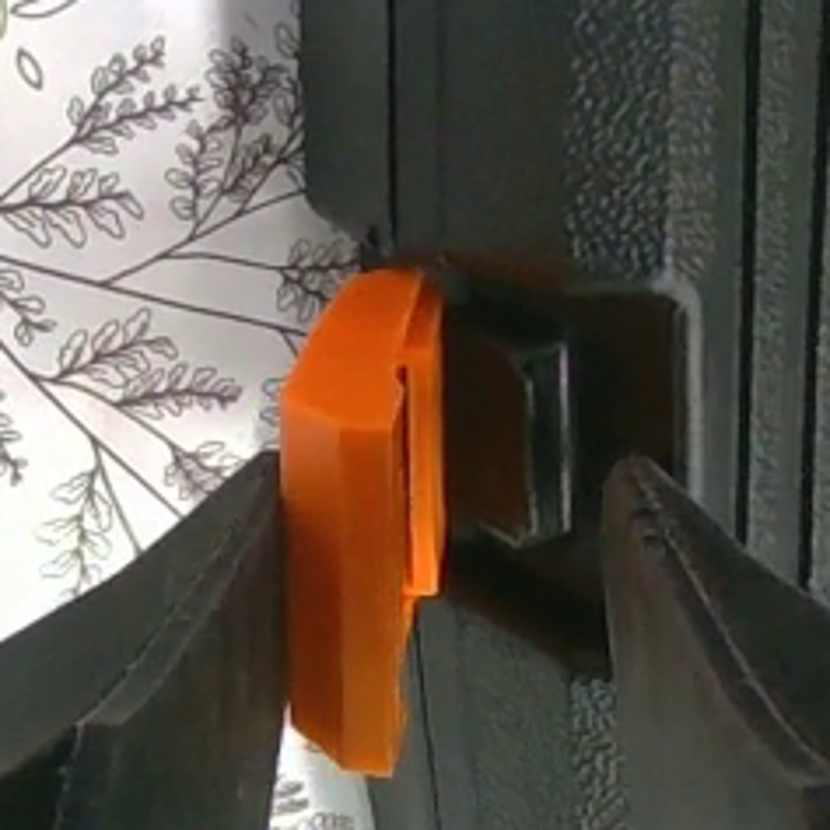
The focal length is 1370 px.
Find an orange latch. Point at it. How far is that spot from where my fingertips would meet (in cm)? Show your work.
Where the fingertips would meet: at (450, 483), depth ~ 14.9 cm
Orange latch: at (362, 400), depth ~ 13.0 cm
Forward = object depth - fingertip depth = 13.0 - 14.9 = -1.9 cm
Right of the fingertips ~ -0.8 cm
Down from the fingertips ~ -1.0 cm
Distance = sqrt(forward**2 + right**2 + down**2) = sqrt((-1.9)**2 + (-0.8)**2 + (-1.0)**2) = 2.3 cm
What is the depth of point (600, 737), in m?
0.152
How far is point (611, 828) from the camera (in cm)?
15.6
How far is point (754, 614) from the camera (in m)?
0.098
